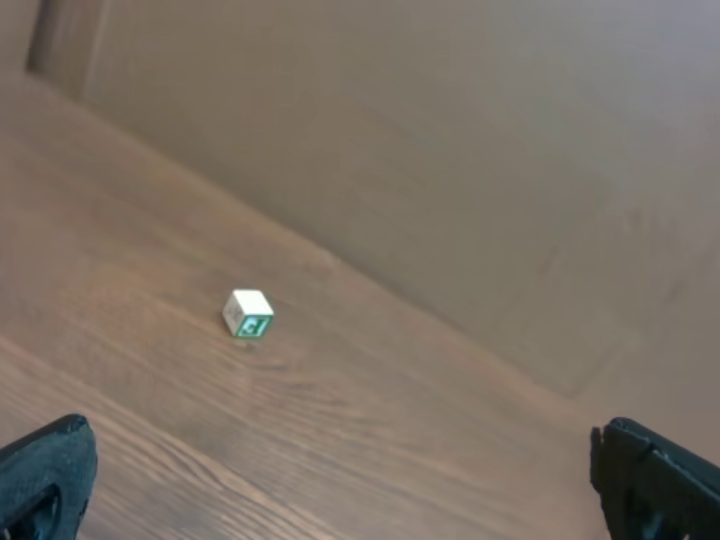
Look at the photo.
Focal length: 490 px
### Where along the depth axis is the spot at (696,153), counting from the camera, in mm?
541

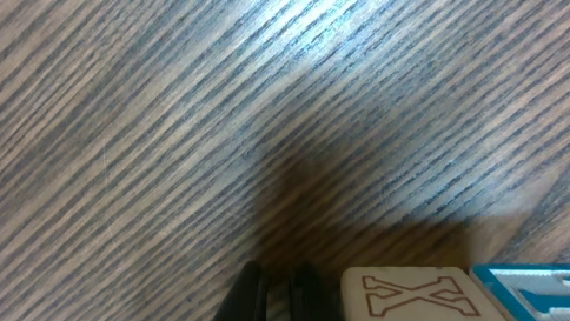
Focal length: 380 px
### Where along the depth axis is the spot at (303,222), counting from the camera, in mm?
95

